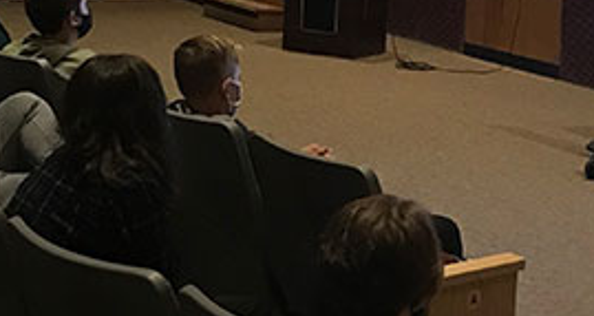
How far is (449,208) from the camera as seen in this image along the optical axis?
638 cm

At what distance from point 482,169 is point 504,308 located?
370 cm

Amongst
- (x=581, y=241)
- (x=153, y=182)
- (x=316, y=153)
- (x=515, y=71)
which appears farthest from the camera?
(x=515, y=71)

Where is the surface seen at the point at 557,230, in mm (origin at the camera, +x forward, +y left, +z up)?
(6111, -985, -275)

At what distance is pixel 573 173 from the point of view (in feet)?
23.4

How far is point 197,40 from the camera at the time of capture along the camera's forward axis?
4122 mm

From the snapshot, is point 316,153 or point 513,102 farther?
point 513,102

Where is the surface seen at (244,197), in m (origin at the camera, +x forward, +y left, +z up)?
(3.78, 0.13, -0.09)

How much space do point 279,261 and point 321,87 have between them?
5.44 meters

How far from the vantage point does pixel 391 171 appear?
7.00 meters

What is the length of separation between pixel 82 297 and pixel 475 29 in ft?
26.7

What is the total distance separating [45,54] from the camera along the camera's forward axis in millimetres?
4999

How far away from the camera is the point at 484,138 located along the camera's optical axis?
7869 mm

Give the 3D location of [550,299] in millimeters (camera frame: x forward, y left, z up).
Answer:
(5247, -822, -457)

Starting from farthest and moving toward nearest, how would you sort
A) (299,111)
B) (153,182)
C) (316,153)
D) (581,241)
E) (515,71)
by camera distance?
(515,71), (299,111), (581,241), (316,153), (153,182)

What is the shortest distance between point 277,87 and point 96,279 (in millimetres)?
6570

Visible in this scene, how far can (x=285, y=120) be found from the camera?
8087mm

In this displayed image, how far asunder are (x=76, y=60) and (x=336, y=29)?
546 cm

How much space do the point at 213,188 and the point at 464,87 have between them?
5.65 meters

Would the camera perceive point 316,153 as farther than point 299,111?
No

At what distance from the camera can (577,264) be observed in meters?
5.68

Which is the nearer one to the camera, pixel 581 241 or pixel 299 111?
pixel 581 241

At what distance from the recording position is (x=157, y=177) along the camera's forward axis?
3.17 metres
